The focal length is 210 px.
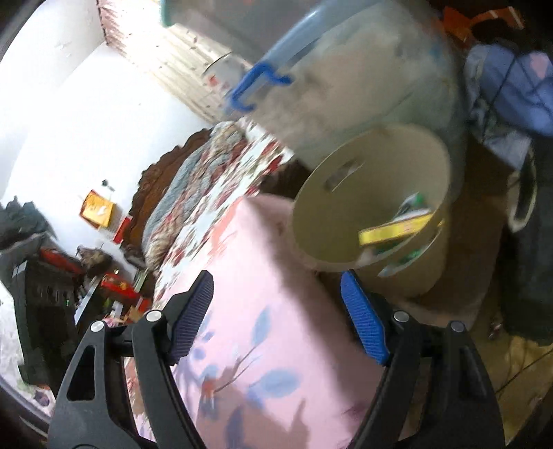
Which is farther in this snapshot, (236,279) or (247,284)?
(236,279)

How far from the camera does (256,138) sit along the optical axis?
1337 mm

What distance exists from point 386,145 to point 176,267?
3.271 ft

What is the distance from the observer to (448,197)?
14.5cm

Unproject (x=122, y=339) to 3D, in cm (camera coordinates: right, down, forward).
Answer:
(-6.2, 4.7, 5.9)

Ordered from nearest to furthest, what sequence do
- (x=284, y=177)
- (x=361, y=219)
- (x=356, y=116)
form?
(x=356, y=116) → (x=361, y=219) → (x=284, y=177)

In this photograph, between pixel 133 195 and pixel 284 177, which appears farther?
pixel 133 195

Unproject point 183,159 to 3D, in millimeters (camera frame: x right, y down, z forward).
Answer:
(-1081, -726, 2240)

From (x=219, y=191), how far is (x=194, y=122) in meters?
1.65

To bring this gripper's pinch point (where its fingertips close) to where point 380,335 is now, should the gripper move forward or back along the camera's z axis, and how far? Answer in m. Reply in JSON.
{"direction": "back", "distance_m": 0.065}

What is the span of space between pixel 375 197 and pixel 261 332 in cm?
28.0

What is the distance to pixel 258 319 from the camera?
20.7 centimetres

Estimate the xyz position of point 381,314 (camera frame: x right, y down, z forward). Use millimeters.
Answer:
(43, 38, 74)

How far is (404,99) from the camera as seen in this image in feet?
0.67

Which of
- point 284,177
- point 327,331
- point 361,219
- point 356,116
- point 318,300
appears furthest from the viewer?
point 284,177

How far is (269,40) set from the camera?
284 millimetres

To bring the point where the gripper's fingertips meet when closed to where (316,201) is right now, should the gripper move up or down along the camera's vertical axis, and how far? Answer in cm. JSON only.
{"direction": "up", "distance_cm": 6.9}

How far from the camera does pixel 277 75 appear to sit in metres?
0.23

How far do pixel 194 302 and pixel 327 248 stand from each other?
237mm

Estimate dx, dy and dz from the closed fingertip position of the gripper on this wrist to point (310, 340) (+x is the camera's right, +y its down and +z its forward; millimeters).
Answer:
(25, 54, 13)

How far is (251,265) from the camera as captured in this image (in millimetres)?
279

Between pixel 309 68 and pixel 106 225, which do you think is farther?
pixel 106 225

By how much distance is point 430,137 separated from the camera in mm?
179

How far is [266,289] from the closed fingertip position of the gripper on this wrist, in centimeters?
10.3

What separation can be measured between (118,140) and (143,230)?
1.15 metres

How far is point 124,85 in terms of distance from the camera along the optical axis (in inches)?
68.47
